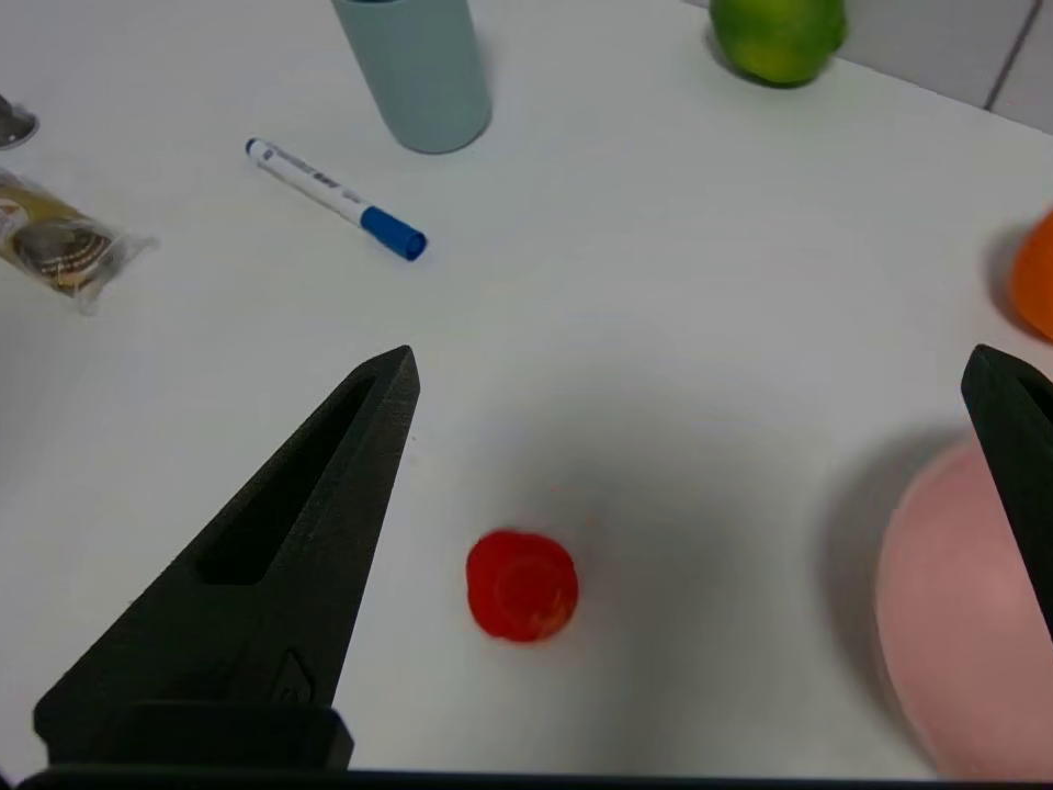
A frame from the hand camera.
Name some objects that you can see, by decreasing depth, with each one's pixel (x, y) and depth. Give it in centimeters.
blue whiteboard marker: [407, 241], 39.9 cm
light blue cup: [420, 63], 39.0 cm

